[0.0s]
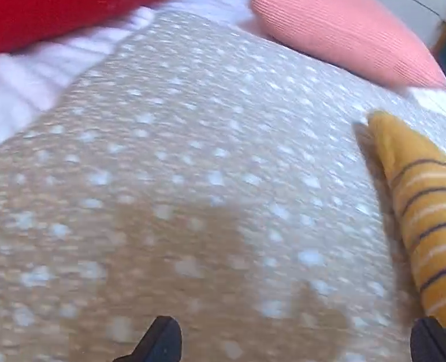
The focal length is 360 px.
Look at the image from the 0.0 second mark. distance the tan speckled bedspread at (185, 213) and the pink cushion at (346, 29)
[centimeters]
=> 50.9 cm
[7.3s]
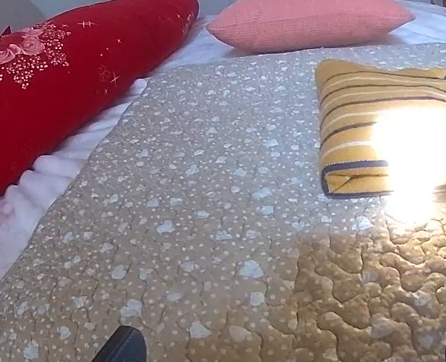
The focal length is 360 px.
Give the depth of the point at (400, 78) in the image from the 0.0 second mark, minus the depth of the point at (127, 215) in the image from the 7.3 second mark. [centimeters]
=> 26.3 cm
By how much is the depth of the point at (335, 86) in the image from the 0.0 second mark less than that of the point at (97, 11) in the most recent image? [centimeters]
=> 15.8 cm
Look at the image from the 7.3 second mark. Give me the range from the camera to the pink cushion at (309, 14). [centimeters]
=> 66.3 cm
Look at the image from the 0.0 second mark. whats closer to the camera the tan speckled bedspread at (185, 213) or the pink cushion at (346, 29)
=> The tan speckled bedspread
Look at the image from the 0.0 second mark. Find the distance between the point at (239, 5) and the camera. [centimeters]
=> 88.4 cm
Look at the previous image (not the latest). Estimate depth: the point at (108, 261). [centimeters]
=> 20.8 cm
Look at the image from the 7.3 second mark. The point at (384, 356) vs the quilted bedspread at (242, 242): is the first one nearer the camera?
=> Yes
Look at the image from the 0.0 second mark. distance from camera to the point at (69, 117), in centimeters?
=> 30.1 cm
